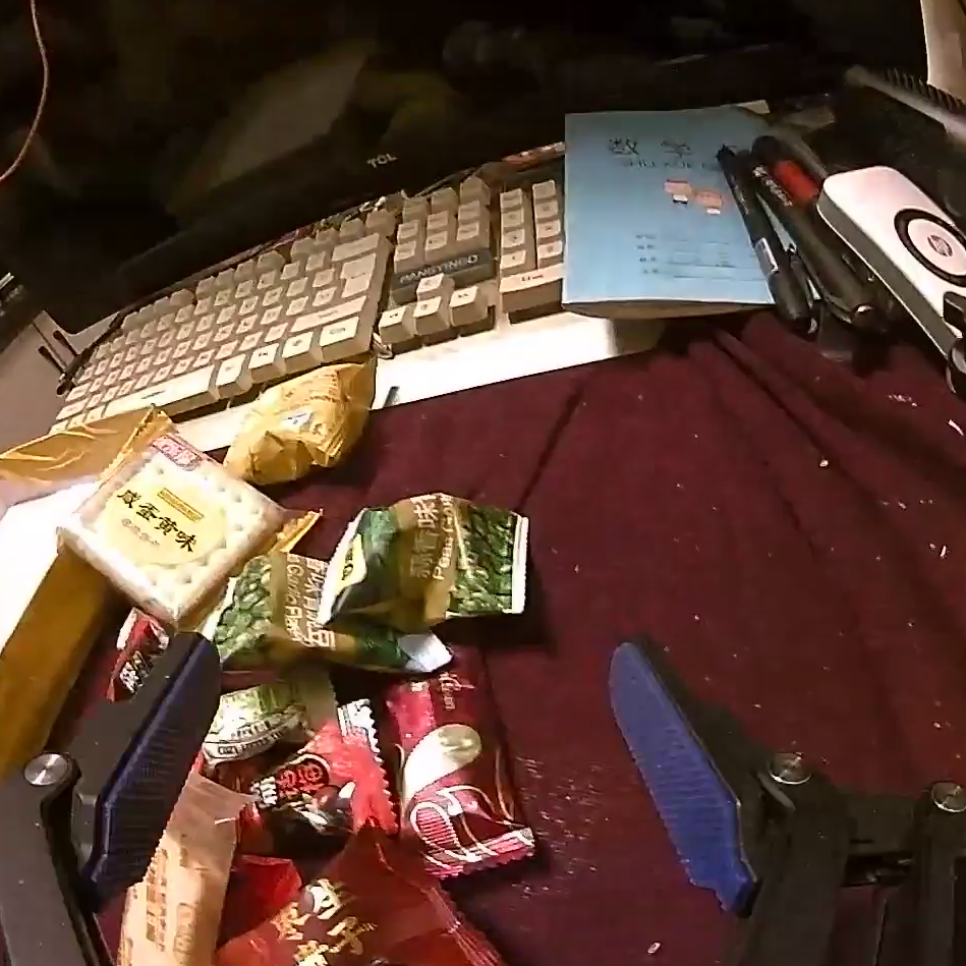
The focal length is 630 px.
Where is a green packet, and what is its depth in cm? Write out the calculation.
Position in the image: (419, 563)
Endpoints: (332, 556), (525, 567)
Apparent size = √((525 − 332)² + (567 − 556)²) = 193 px
True size ≈ 5.6 cm
Distance = focal length × true size / apparent size = 630 × 5.6 / 193 = 18.3 cm
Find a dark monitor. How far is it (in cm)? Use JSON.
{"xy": [267, 57], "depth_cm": 31.4}
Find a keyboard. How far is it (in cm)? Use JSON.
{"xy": [447, 282], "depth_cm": 30.7}
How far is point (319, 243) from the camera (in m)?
0.383
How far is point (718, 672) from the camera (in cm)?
14.1
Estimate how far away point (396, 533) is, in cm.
17.7
